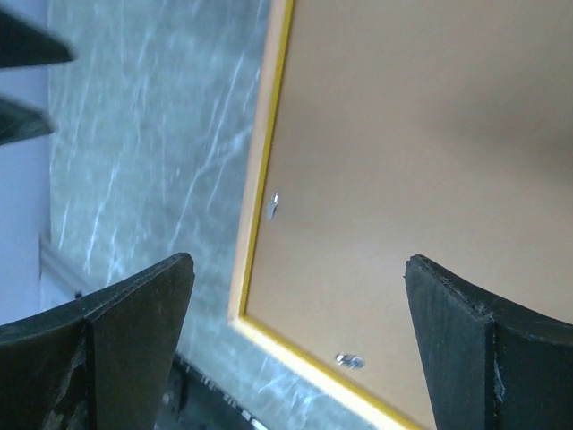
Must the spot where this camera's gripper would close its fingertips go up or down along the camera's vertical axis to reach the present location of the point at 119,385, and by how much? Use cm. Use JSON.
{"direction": "down", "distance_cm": 2.3}

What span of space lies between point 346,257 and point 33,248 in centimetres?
60.1

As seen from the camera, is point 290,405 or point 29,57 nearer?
point 29,57

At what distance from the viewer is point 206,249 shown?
0.40 meters

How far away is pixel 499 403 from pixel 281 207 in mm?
261

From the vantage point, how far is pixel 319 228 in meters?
0.31

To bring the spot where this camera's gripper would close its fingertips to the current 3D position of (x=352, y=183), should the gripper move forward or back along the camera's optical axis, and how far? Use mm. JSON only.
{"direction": "forward", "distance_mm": 132}

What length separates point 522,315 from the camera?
80 millimetres

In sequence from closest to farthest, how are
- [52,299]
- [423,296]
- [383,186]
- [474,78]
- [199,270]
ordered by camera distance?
[423,296] < [474,78] < [383,186] < [199,270] < [52,299]

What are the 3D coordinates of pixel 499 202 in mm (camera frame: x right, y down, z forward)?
(125, -8, 219)

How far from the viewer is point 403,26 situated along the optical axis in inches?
9.47

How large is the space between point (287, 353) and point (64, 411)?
26.5 cm

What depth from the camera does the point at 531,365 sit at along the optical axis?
0.199 feet

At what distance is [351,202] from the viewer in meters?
0.28

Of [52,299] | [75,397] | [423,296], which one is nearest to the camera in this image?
[75,397]

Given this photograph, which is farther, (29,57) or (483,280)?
(29,57)

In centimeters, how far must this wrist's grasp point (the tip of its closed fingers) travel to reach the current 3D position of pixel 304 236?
16.5

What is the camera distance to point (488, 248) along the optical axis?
22.7 centimetres

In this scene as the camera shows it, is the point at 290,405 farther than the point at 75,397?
Yes

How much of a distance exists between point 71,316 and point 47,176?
645mm

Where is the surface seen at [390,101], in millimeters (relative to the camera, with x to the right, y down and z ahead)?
(70, -75, 253)

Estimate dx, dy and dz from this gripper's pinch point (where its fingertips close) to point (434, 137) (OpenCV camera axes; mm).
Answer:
(89, -67, 89)

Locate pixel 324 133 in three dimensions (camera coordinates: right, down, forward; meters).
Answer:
(0.029, -0.061, 0.290)

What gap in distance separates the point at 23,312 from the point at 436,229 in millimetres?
725

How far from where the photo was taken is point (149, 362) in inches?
4.43

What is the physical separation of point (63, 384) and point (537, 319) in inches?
3.80

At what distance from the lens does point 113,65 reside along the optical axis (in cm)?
46.0
